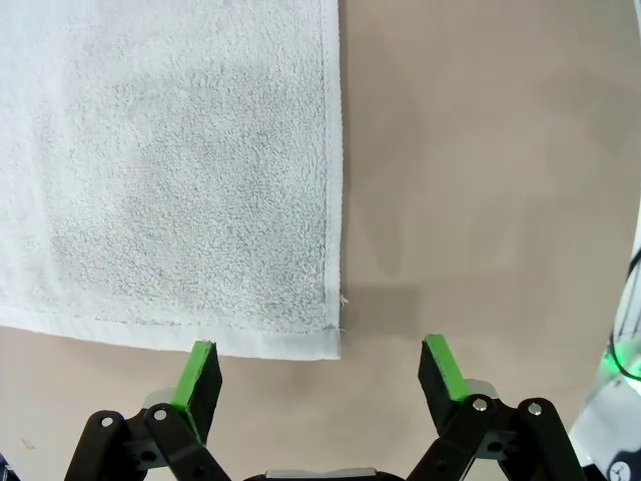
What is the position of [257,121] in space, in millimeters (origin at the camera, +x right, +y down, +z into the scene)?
(-26, -54, 150)

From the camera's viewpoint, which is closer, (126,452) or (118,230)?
(126,452)

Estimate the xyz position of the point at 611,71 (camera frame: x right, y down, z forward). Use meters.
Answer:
(0.153, -0.092, 0.128)

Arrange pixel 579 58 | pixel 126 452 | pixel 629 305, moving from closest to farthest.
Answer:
1. pixel 126 452
2. pixel 579 58
3. pixel 629 305

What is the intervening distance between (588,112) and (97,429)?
0.236m

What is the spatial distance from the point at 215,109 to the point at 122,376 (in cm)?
17.1

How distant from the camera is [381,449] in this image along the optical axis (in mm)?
204

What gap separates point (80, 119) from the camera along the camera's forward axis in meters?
0.151

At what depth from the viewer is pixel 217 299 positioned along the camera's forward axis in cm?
17.7

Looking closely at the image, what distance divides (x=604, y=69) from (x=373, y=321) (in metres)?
0.182

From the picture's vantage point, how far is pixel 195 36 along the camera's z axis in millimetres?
138

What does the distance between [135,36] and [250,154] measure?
85 millimetres

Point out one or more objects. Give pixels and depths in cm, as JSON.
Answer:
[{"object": "towel", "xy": [181, 171], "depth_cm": 15.8}, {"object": "table", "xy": [492, 150], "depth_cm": 14.8}]

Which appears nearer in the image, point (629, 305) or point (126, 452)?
point (126, 452)

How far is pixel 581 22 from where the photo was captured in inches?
4.82

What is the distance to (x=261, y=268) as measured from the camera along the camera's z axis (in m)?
0.170

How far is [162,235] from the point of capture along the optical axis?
0.552 ft

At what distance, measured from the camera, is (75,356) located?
0.198m
